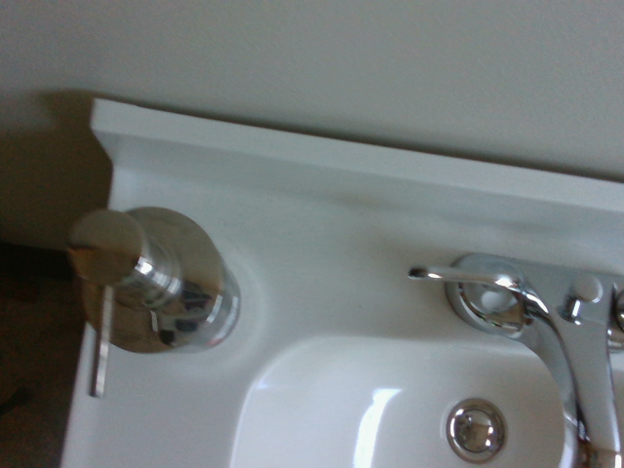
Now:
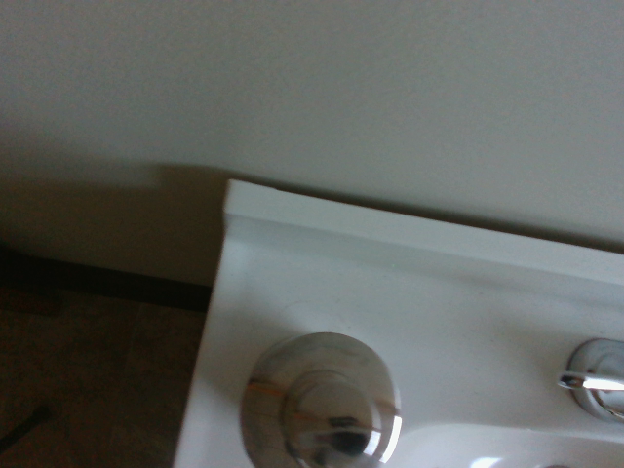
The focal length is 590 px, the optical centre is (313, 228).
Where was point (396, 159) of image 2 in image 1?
[226, 60]
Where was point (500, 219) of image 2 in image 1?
[359, 133]
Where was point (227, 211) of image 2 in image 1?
[94, 127]
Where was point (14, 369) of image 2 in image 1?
out of view
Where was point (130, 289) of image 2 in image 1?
hidden
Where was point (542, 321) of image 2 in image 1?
[419, 238]
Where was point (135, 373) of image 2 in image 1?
hidden
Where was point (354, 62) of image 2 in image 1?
out of view
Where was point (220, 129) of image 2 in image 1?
[64, 37]
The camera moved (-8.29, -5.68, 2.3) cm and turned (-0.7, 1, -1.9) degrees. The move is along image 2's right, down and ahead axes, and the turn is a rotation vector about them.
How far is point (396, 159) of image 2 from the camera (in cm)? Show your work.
In image 1: (226, 60)
Lens distortion: small
With the camera's turn undone = (226, 60) rotated by (0.7, -1, 1.9) degrees = (221, 49)
Disparity in x = 221 - 396 = -175 px
Pixels from centre = 221 - 313 = -92 px
Depth = (focal length * move right - pixels from centre * move ahead) / disparity = (590 * (-8.29) - (-92) * 2.3) / (-175) = (-4891.1 - (-211.6)) / (-175) = -4679.5 / (-175) = 26.7 cm
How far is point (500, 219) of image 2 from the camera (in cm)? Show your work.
In image 1: (359, 133)
Lens distortion: small
With the camera's turn undone = (359, 133) rotated by (0.7, -1, 1.9) degrees = (352, 127)
Disparity in x = 352 - 500 = -148 px
Pixels from centre = 352 - 313 = 39 px
Depth = (focal length * move right - pixels from centre * move ahead) / disparity = (590 * (-8.29) - 39 * 2.3) / (-148) = (-4891.1 - 89.7) / (-148) = -4980.8 / (-148) = 33.7 cm
